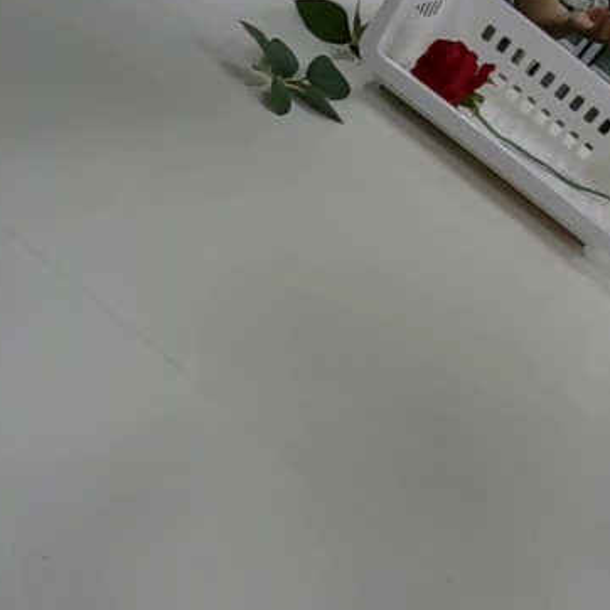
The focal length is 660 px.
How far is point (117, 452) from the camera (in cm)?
27.8
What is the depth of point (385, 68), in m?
0.679
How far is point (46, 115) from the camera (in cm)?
39.7
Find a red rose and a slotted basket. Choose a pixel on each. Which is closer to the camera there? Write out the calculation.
Red rose: at (455, 74), depth ≈ 70.8 cm
Slotted basket: at (535, 93), depth ≈ 89.3 cm
Comparison: 70.8 < 89.3
Closer to the camera: red rose
